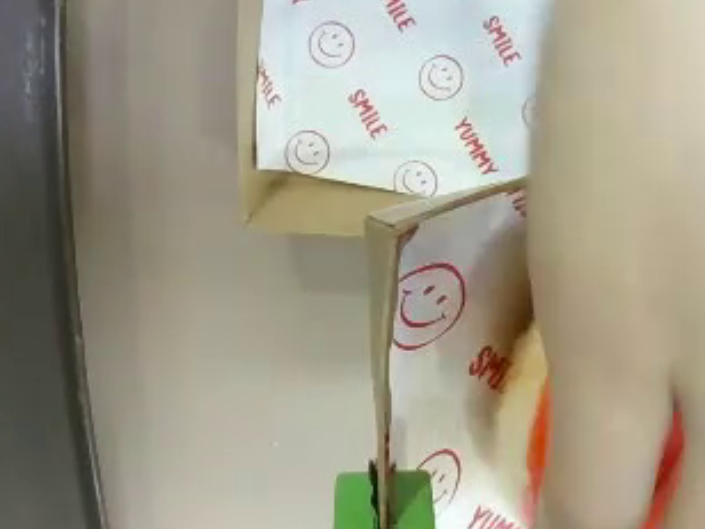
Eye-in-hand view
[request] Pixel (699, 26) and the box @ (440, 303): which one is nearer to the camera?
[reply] pixel (699, 26)
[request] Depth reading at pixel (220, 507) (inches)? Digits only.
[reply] 15
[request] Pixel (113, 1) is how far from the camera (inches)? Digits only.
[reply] 12
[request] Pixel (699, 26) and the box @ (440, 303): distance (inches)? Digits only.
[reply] 3
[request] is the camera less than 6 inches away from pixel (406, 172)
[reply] no
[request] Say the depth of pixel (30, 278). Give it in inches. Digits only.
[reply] 13
